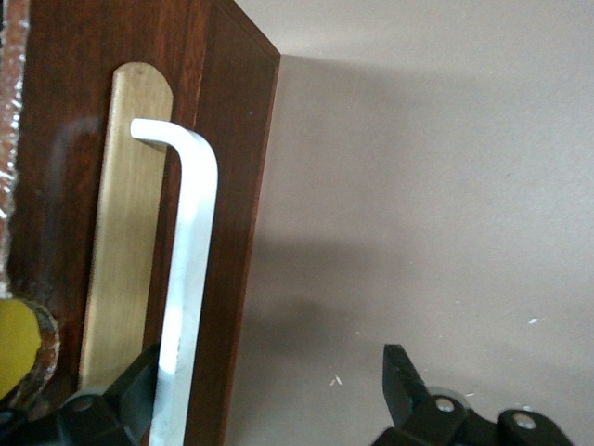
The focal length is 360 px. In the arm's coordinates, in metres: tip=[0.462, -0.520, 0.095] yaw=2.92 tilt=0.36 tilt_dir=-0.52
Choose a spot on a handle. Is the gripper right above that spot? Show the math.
Handle: pixel (190, 280)
Where the gripper would land: (335, 313)
Offset right in the picture: about -0.013 m
Offset up in the picture: about 0.043 m
Picture right, in the arm's axes = (cos(yaw), sin(yaw)) = (cos(2.92), sin(2.92)) = (-0.976, 0.220)
Picture up, in the arm's axes = (-sin(yaw), cos(yaw)) = (-0.220, -0.976)
Move = offset right * picture right + offset up * picture up = -0.013 * (-0.976, 0.220) + 0.043 * (-0.220, -0.976) = (0.003, -0.045) m
New position = tip + move = (0.462, -0.520) + (0.003, -0.045) = (0.465, -0.565) m
Length of the move = sqrt(0.003^2 + (-0.045)^2) = 0.045 m
Lined up (within 0.02 m)? 0.045 >= 0.02, so no
